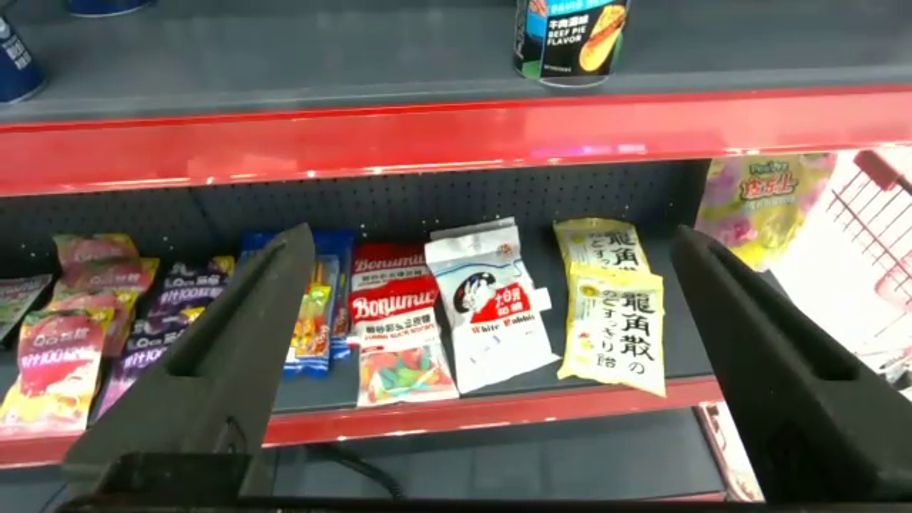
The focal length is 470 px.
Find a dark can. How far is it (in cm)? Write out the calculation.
Location: (573, 40)
Edges: (515, 44), (620, 44)
Size in pixels = 620 - 515 = 105 px
True size: about 6.1 cm
Depth = focal length * true size / size in pixels = 470 * 6.1 / 105 = 27.3 cm
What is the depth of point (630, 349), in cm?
61.6
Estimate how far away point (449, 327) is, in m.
0.644
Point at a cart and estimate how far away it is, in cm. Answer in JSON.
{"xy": [877, 193], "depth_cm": 60.9}
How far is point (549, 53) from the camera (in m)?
0.275
